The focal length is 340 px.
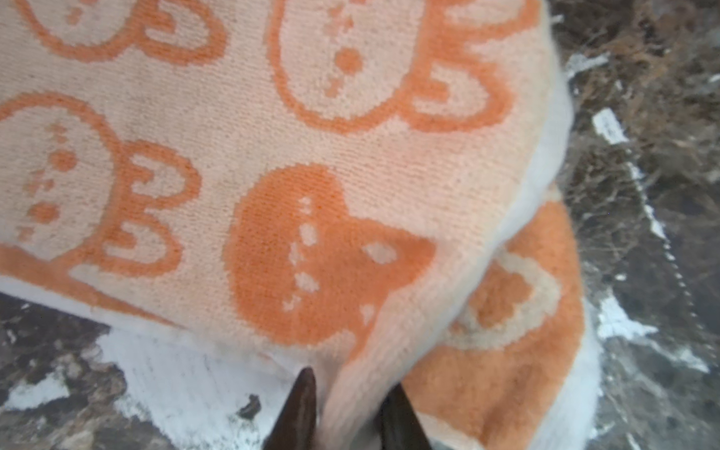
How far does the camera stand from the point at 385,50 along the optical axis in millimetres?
79

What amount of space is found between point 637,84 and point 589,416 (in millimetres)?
90

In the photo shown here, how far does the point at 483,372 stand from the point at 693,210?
0.079 metres

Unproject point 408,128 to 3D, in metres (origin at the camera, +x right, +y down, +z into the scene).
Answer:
(0.011, -0.022, 0.080)

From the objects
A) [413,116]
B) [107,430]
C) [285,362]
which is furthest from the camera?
[107,430]

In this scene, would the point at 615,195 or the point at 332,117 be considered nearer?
the point at 332,117

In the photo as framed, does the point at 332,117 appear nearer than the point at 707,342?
Yes

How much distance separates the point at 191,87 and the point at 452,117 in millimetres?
70

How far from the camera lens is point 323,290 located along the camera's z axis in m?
0.093

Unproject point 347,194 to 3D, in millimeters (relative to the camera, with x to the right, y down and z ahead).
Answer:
(-4, -8, 87)

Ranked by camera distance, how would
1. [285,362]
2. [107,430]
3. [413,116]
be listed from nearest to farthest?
[413,116] < [285,362] < [107,430]

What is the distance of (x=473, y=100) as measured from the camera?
0.074 meters

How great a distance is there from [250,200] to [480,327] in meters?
0.072

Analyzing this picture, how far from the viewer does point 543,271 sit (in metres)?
0.089

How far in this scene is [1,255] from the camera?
105mm

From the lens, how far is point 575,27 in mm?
100

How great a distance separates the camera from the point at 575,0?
9.9 cm

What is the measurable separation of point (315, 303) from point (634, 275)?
9.8cm

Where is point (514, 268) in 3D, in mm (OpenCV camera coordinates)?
(39, 10, 90)

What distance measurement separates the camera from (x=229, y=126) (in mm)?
91

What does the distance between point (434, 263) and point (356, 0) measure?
0.202ft

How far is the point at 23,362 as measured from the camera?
12.0cm

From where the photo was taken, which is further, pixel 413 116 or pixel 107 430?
pixel 107 430
